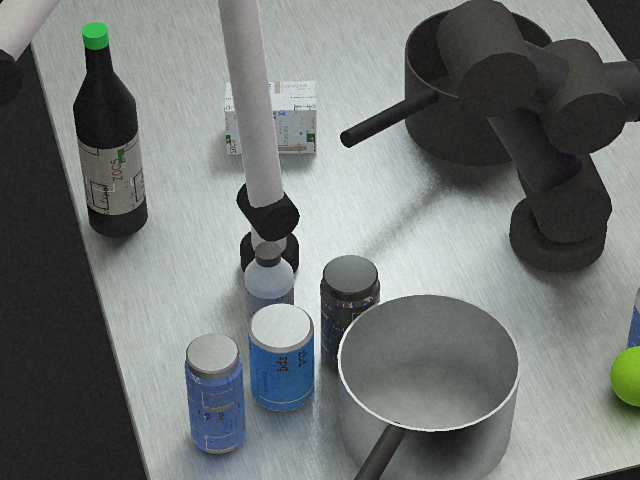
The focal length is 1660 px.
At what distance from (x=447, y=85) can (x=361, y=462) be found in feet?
2.222

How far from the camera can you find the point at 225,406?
1801mm

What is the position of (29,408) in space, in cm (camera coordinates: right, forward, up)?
(-52.2, 297.9, -30.3)

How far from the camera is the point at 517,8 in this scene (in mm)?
2444

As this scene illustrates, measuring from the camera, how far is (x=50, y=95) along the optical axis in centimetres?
230.8

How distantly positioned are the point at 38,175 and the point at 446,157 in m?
1.426

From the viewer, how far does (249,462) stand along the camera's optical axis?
1.854 meters

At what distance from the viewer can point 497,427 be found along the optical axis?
1783 mm

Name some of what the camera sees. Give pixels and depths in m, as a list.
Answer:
- jar (215, 393): 1.782 m

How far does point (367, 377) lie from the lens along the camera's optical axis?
1935 millimetres

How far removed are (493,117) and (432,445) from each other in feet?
1.288

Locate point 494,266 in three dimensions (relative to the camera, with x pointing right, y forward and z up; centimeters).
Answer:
(21.8, 206.8, -3.3)

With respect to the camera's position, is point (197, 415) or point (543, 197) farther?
point (543, 197)

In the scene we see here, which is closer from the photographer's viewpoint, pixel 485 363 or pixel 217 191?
pixel 485 363

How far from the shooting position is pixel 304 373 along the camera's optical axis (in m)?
1.870

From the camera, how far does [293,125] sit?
2184 millimetres

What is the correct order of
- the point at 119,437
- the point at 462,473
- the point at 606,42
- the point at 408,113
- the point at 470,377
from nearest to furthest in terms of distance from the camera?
the point at 462,473
the point at 470,377
the point at 408,113
the point at 606,42
the point at 119,437

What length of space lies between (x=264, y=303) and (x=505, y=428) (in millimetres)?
322
